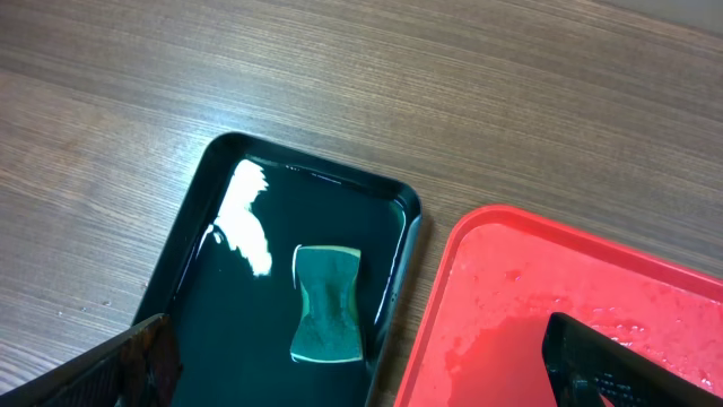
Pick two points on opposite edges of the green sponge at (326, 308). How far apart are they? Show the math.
Real size: about 8.7 cm
Opposite edges: (326, 247), (326, 362)
Size in the image = 362 - 247 = 115 px
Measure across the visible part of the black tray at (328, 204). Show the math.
Real size: about 19.3 cm
Opposite edges: (161, 255), (389, 324)
Size in the image = sqrt((389 - 161)^2 + (324 - 255)^2) = 238 px
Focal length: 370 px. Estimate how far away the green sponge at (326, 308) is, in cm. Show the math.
Depth = focal length * real size / size in the image = 370 * 8.7 / 115 = 28.0 cm
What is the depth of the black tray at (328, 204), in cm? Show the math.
Depth = focal length * real size / size in the image = 370 * 19.3 / 238 = 30.0 cm
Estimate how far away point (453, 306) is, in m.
0.31
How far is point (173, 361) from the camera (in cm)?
9.6
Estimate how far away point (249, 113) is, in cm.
35.4
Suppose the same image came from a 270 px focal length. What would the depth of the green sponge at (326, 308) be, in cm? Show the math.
Depth = focal length * real size / size in the image = 270 * 8.7 / 115 = 20.4 cm
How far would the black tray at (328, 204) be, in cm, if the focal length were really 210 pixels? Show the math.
Depth = focal length * real size / size in the image = 210 * 19.3 / 238 = 17.0 cm
